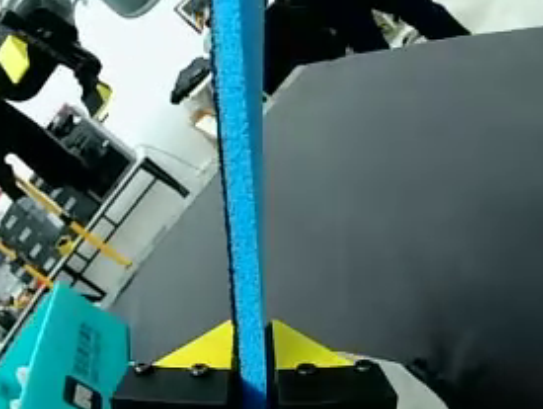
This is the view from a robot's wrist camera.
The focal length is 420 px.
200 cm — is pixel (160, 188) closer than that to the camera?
no
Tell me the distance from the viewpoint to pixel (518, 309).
roughly 22.9 cm
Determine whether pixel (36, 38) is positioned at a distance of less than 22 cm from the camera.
no
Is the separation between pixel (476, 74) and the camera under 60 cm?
yes
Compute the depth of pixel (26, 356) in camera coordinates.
roughly 68.1 cm
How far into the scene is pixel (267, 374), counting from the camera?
roughly 9.0 cm
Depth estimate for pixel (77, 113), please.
roughly 254.2 cm
